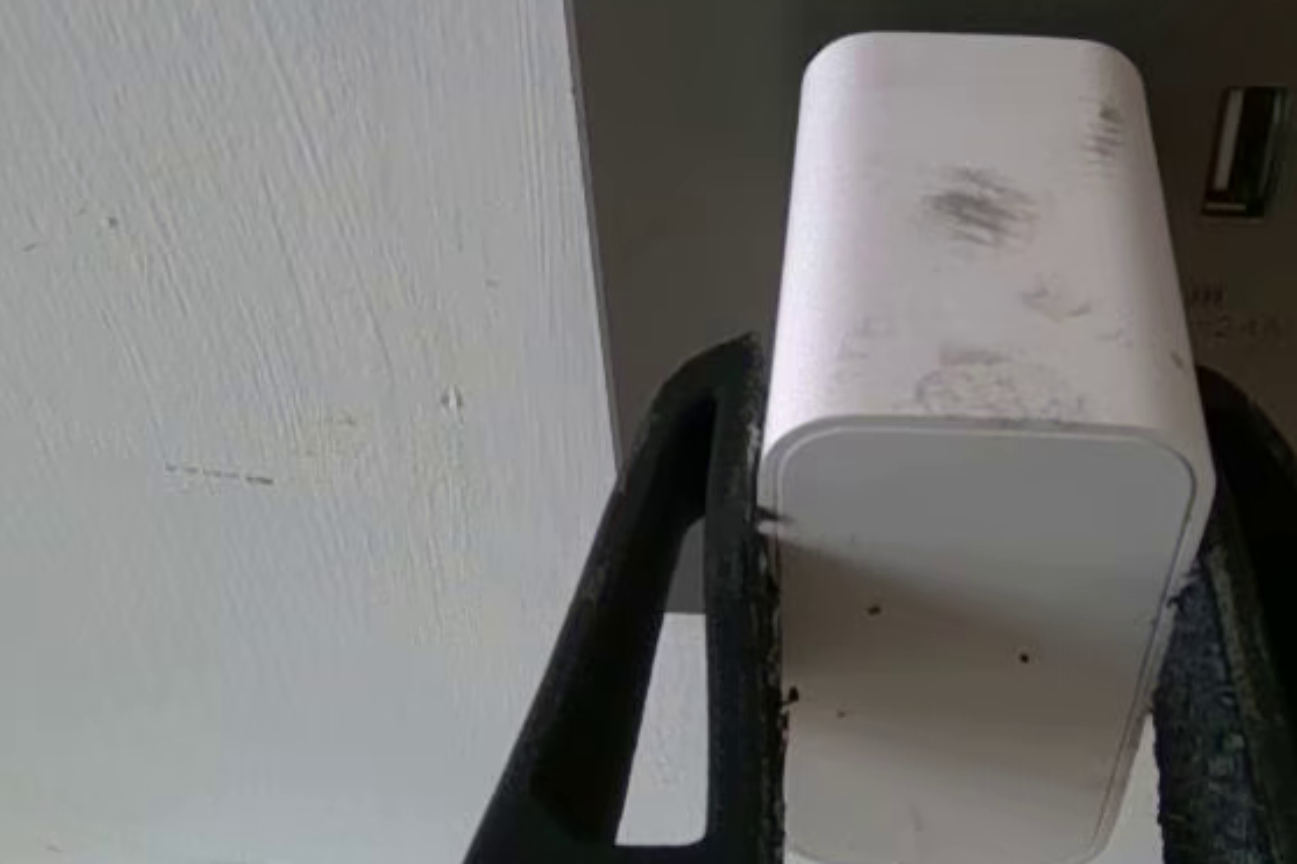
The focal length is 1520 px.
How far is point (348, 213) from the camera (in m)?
0.16
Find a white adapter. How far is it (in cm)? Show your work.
Pixel: (988, 443)
Edge pixels: (763, 447), (1210, 459)
Apparent size = √((1210 − 763)² + (459 − 447)²) = 447 px
Real size ≈ 3.0 cm
Depth = focal length × real size / apparent size = 1520 × 3.0 / 447 = 10.2 cm
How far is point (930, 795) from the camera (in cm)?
12.7
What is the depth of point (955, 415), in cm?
9.9
